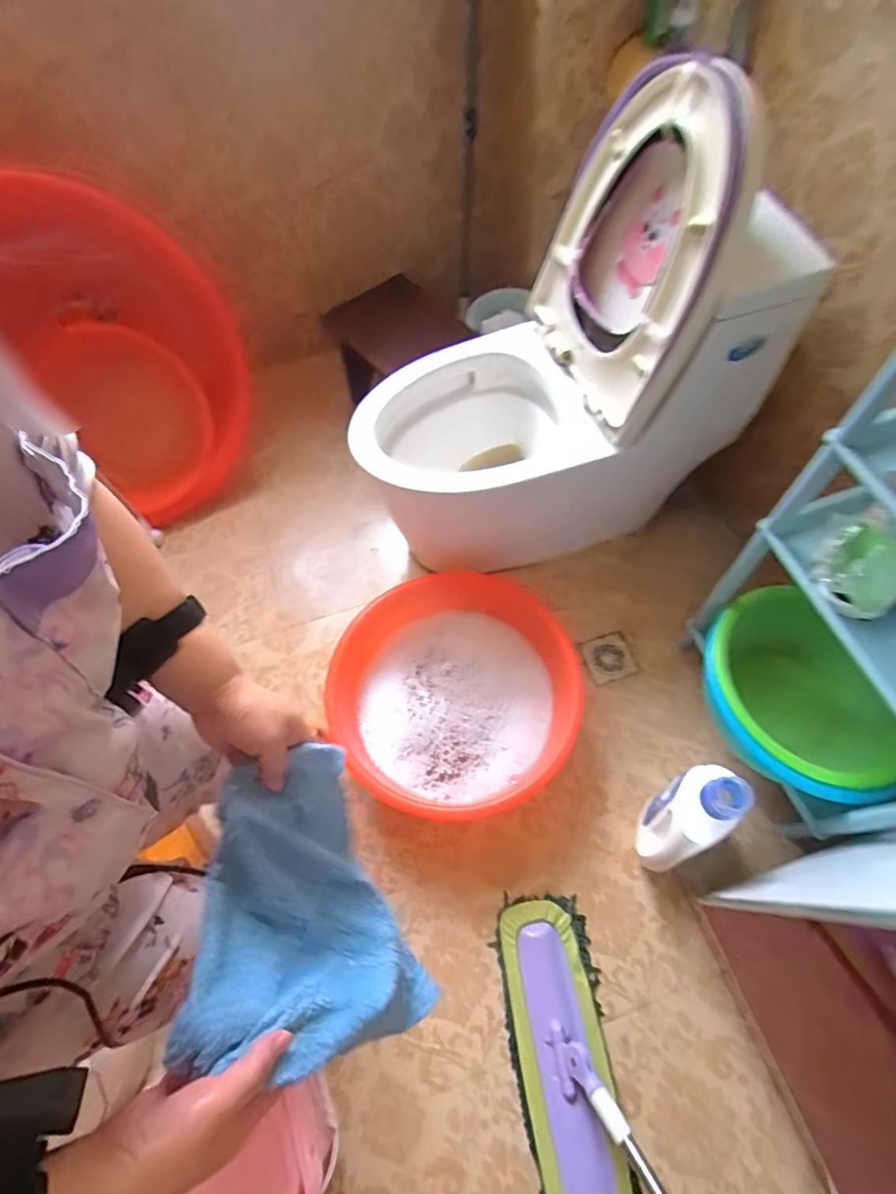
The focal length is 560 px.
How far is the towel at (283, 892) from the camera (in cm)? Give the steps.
Opposite edges: (295, 746), (295, 1083)
Real span ~ 28.9 cm
Span in the image = 1083 - 746 = 337 px
Depth = focal length * real span / span in the image = 560 * 28.9 / 337 = 48.0 cm
